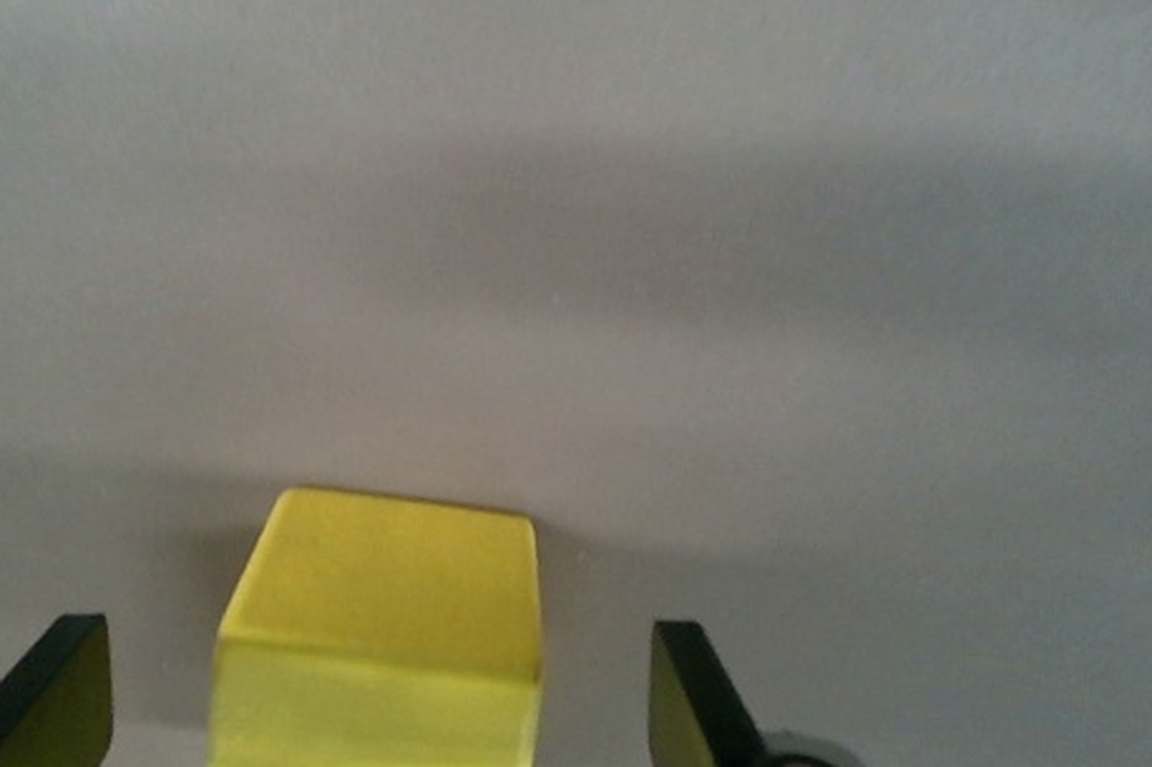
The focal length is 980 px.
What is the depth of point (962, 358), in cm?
17.6
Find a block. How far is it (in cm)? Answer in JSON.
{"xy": [378, 657], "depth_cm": 14.6}
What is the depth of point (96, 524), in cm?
19.1
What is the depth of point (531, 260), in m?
0.175
